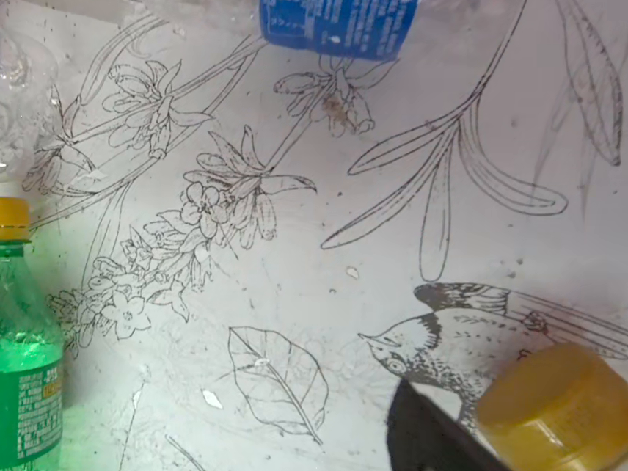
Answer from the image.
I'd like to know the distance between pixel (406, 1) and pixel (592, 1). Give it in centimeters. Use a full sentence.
Pixel (406, 1) and pixel (592, 1) are 8.8 centimetres apart.

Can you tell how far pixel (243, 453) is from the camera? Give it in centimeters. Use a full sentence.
The camera sees pixel (243, 453) at a depth of 22.0 centimetres.

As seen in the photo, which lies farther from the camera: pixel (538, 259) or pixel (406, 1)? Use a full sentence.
Comparing how far pixel (538, 259) and pixel (406, 1) are from the camera, the farther is pixel (538, 259).

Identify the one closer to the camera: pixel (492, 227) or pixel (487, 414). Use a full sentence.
In the depth comparison of pixel (492, 227) and pixel (487, 414), the closer one is pixel (487, 414).

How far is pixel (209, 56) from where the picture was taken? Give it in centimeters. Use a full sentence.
The distance from the camera to pixel (209, 56) is 20.8 centimetres.

